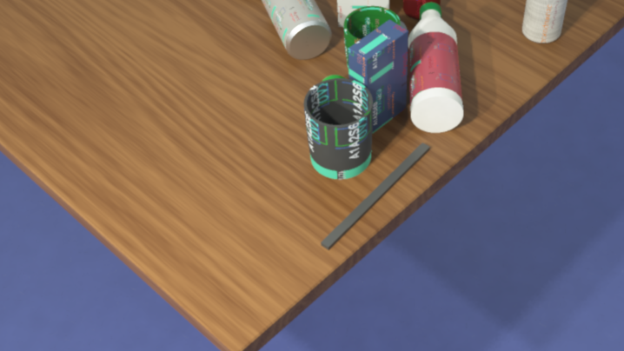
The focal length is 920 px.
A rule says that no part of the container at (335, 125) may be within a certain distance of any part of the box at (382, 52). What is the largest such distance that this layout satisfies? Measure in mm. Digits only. 6
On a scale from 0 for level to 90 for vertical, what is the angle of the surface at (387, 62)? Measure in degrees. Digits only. 90
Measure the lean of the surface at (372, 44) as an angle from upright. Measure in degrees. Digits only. 90
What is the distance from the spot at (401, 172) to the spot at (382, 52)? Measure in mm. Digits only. 149
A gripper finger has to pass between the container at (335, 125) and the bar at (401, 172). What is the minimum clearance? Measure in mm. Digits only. 32
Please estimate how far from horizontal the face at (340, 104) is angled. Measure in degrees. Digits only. 89
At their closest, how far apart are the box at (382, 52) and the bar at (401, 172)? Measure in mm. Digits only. 60
